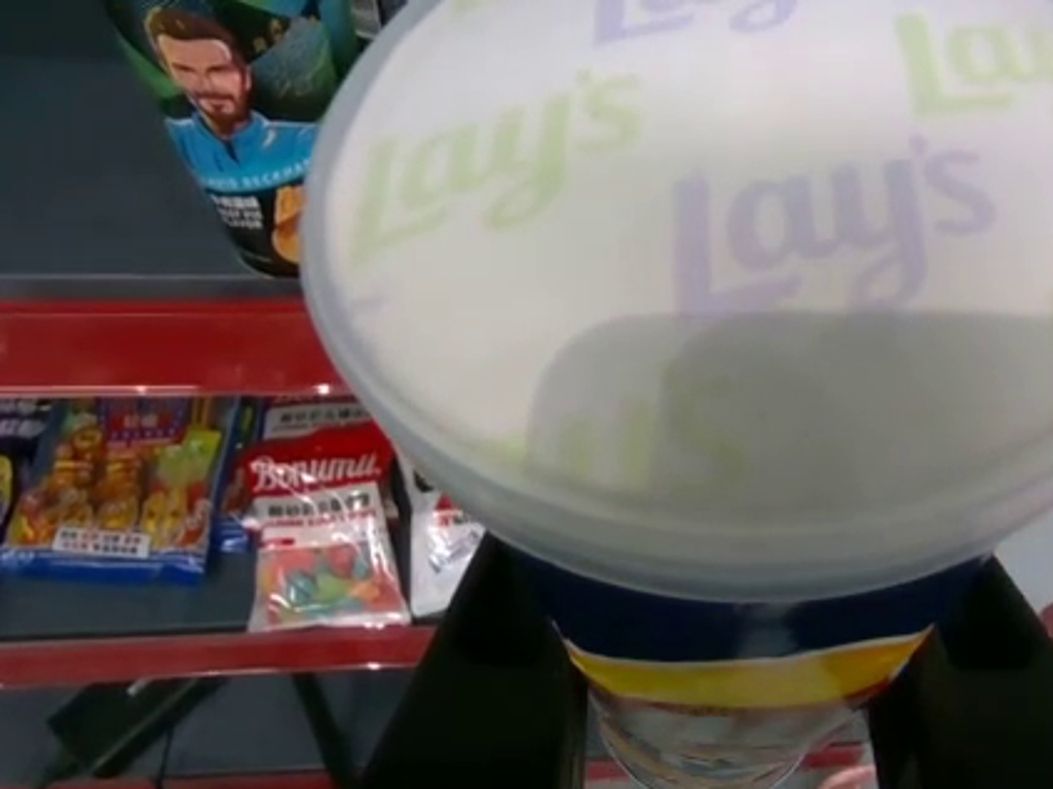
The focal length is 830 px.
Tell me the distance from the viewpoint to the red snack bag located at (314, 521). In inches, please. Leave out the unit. 27.1
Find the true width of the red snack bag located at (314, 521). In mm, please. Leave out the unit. 109
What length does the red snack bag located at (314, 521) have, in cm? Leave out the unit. 16.3
